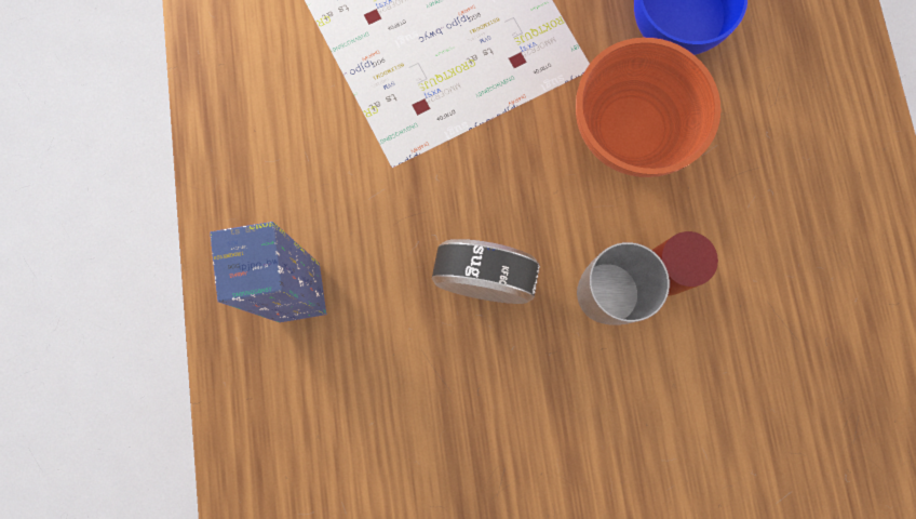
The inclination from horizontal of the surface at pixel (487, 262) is 1 degree.
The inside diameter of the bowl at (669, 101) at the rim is 112 millimetres.
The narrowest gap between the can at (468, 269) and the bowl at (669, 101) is 103 millimetres.
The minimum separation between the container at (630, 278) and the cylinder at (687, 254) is 5 millimetres.
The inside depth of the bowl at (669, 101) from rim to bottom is 53 millimetres.
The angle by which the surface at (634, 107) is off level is 0 degrees.
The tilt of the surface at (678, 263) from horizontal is 0 degrees.
